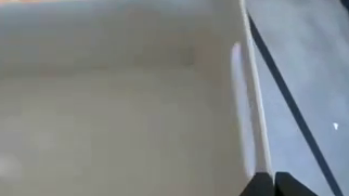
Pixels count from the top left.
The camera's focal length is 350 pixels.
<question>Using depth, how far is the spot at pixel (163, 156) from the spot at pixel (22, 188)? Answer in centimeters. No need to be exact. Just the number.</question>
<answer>8</answer>
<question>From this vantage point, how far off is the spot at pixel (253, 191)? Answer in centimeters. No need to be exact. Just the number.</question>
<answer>9</answer>
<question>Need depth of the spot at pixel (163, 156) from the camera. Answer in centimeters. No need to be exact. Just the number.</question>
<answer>20</answer>
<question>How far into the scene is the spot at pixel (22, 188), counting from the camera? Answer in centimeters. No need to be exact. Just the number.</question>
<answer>20</answer>
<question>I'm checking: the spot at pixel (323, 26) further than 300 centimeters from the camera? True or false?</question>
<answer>False.</answer>
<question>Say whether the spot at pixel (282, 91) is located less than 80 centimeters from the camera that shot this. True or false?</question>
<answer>False.</answer>
